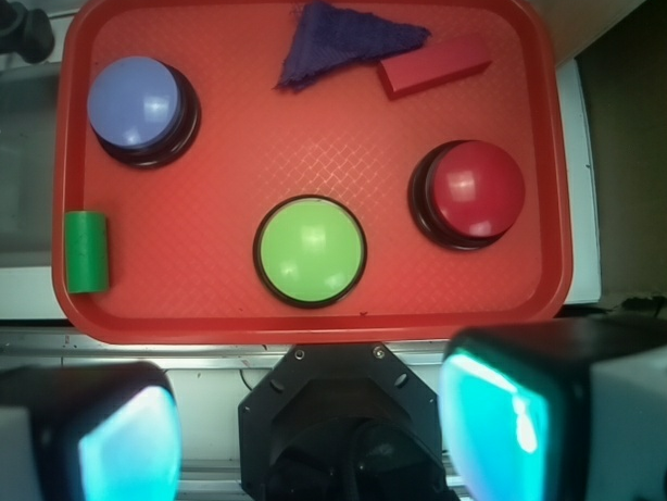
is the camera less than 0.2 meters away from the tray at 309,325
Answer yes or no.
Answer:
no
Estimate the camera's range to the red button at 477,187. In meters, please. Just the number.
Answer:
0.257
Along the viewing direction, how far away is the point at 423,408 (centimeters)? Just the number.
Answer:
26.5
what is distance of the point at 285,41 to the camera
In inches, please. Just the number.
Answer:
11.4
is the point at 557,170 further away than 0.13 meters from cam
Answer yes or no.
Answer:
yes
